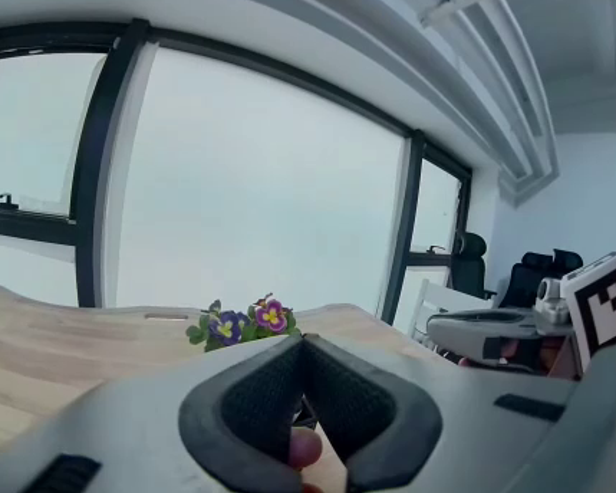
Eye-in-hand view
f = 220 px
Camera distance of the point at (465, 262)?
Approx. 115.8 centimeters.
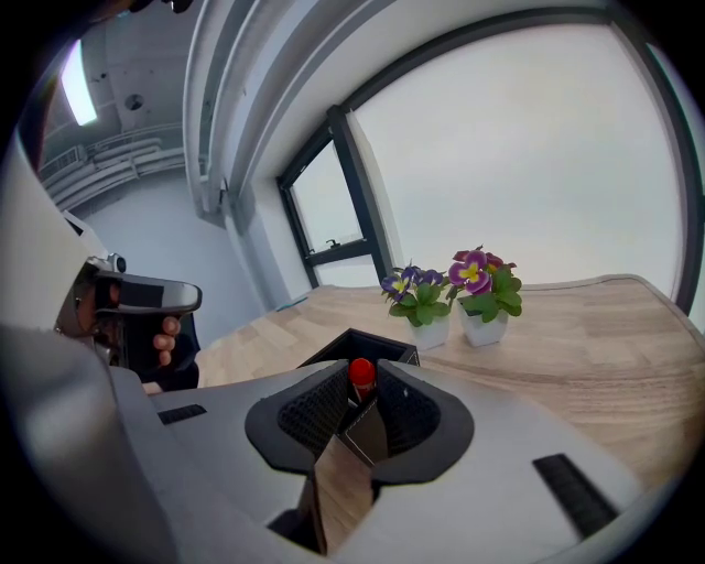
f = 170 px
Camera distance of the point at (301, 161)?
Approx. 112.2 centimeters.
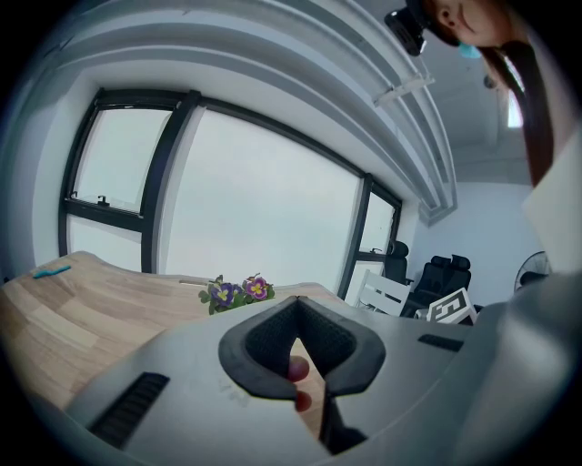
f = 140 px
Camera distance of the point at (208, 123)?
Approx. 69.7 centimeters.
